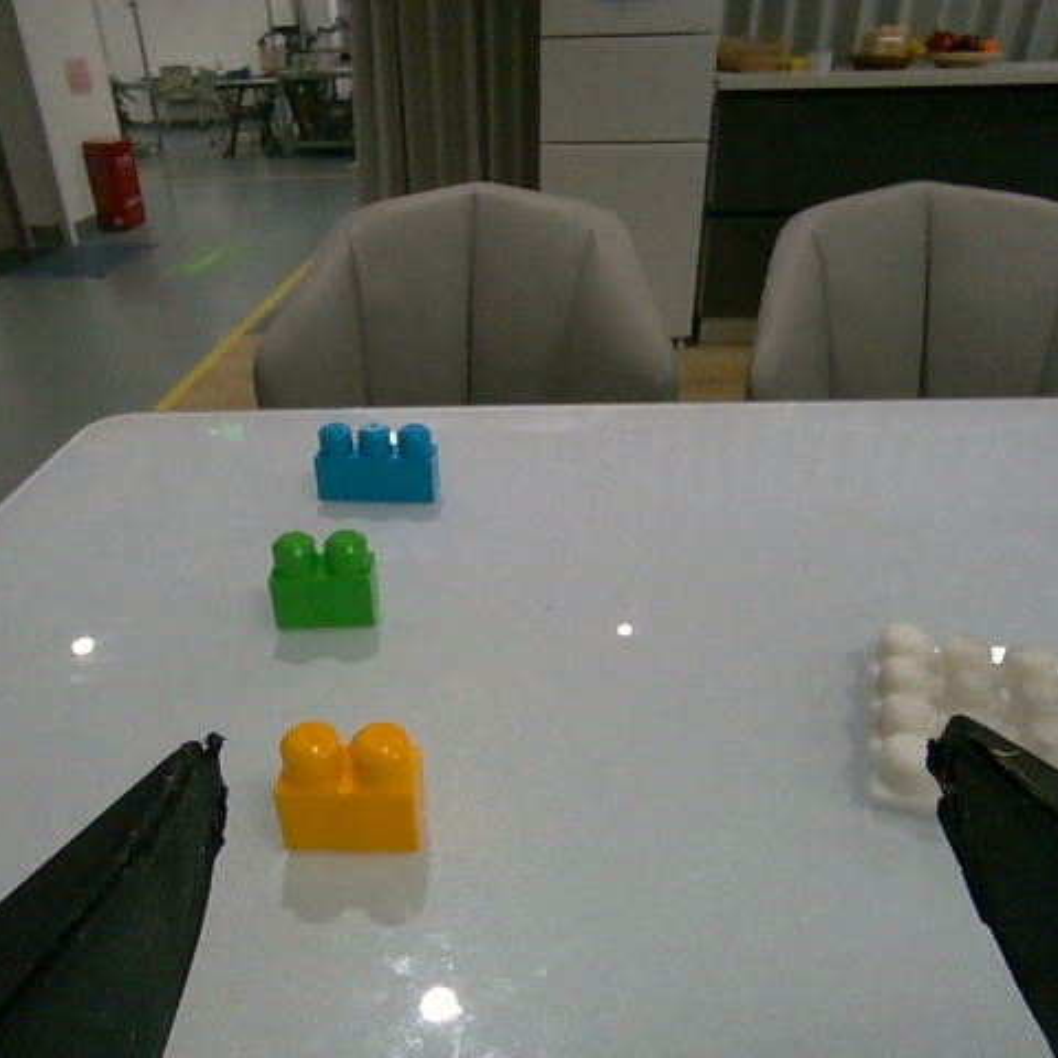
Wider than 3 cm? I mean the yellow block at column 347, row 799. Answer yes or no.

yes

